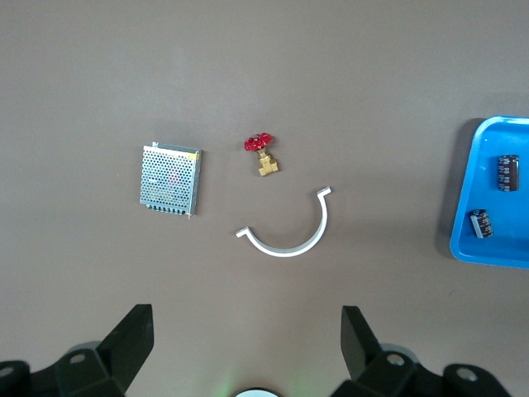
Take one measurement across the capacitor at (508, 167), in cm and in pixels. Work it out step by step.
Physical size ≈ 6.4 cm
Edges: (508, 155), (508, 191)
Size in pixels = 191 - 155 = 36 px
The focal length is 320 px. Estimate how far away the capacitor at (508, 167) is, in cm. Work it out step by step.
Depth = focal length × physical size / size in pixels = 320 × 6.4 / 36 = 56.9 cm
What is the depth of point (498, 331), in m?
0.646
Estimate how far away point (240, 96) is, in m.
0.588
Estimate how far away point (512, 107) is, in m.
0.558
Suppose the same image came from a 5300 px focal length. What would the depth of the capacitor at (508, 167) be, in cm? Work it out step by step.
Depth = focal length × physical size / size in pixels = 5300 × 6.4 / 36 = 942.2 cm
